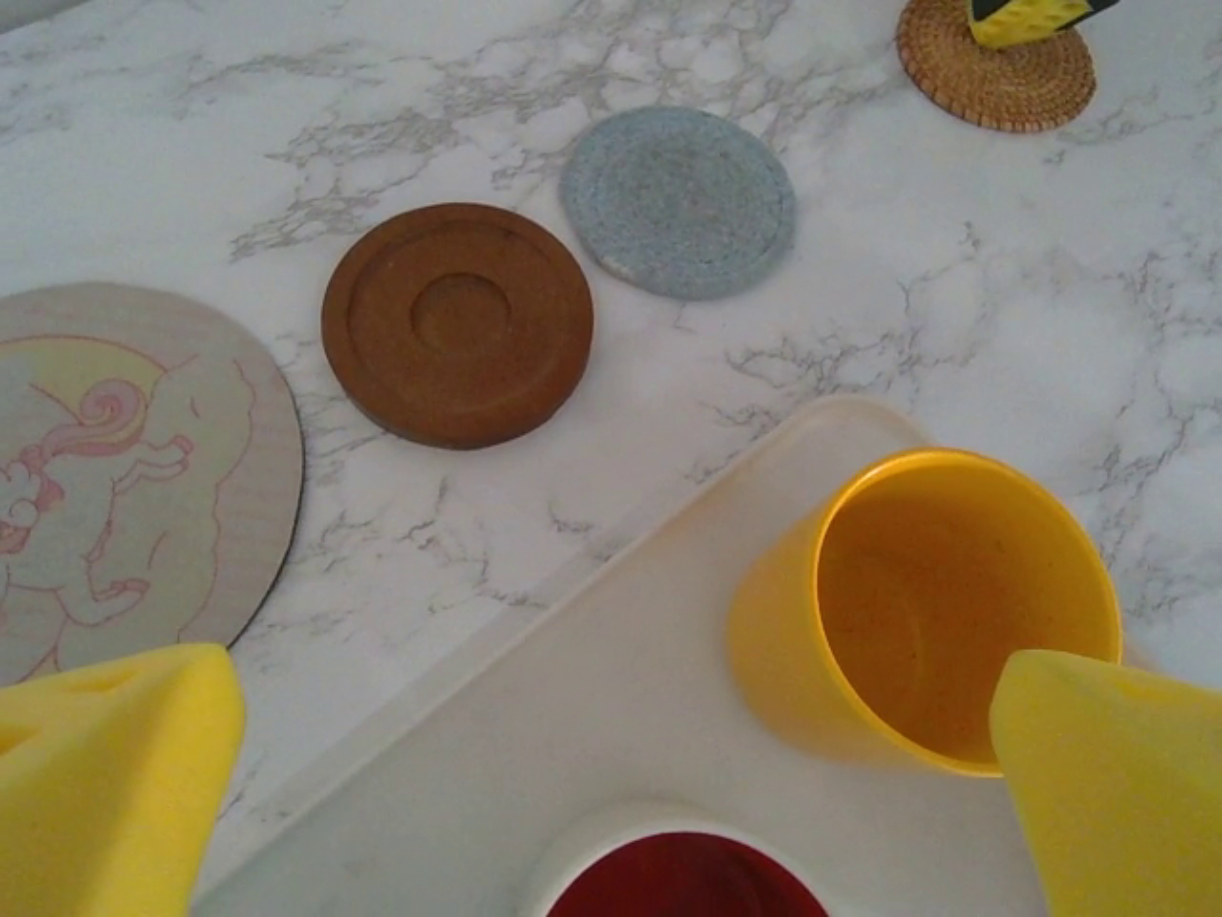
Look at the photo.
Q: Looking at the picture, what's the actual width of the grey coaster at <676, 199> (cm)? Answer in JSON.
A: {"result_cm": 10.8}
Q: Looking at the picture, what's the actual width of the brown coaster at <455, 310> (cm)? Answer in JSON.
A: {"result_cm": 10.7}
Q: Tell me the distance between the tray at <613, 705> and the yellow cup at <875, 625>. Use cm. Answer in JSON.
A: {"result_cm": 9.9}
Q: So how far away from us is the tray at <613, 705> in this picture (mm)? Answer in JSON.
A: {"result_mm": 259}
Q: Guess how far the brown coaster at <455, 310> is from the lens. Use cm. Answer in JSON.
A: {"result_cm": 30.7}
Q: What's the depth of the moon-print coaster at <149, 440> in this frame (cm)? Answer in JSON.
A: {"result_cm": 28.0}
